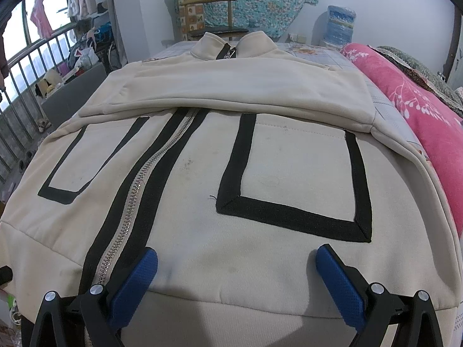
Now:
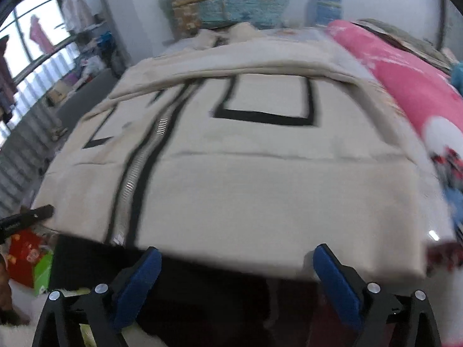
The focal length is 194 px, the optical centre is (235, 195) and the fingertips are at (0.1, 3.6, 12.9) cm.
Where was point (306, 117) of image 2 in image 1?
[357, 219]
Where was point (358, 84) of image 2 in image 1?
[416, 162]
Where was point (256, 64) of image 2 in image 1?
[278, 101]
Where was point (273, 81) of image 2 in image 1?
[303, 132]
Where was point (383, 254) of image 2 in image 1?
out of view
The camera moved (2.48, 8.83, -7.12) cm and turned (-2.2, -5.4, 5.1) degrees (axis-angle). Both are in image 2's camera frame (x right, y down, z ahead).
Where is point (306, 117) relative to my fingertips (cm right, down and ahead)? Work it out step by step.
In image 1: (357, 219)
Lens distortion: too large to triangulate
Estimated depth: about 18.6 cm
Right of the camera: about 7.6 cm
Down from the camera: about -8.4 cm
From the fingertips = (right, down, depth) - fingertips = (7.6, -8.4, 18.6) - (0.1, 3.6, 12.9) = (7.5, -12.0, 5.7) cm
Would the fingertips close on that exact spot? no
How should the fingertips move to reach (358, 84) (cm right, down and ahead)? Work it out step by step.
In image 1: (416, 162)
Lens distortion: too large to triangulate
Estimated depth: about 17.8 cm
Right of the camera: about 15.7 cm
Down from the camera: about -14.1 cm
From the fingertips = (right, down, depth) - fingertips = (15.7, -14.1, 17.8) - (0.1, 3.6, 12.9) = (15.6, -17.7, 4.9) cm
Would the fingertips close on that exact spot? no
